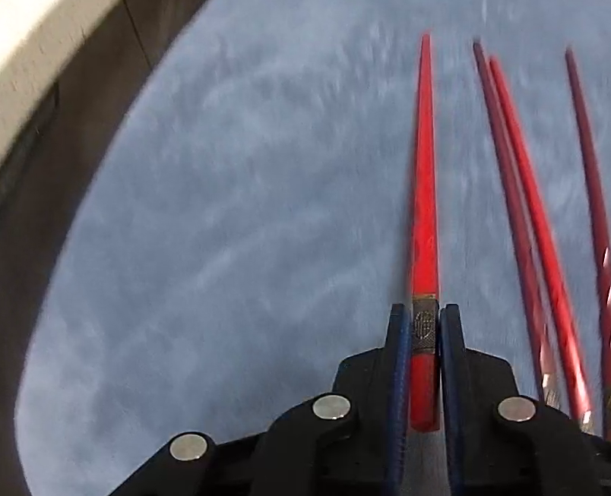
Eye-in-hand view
Looking through the camera, the blue mat @ (x=242, y=159) is about 24 cm away.
Looking through the camera, the bright red chopstick @ (x=425, y=174) is about 20 cm away.
Looking through the camera, the spot at pixel (x=111, y=221) is about 24 cm away.
Looking through the camera, the spot at pixel (x=114, y=105) is about 35 cm away.
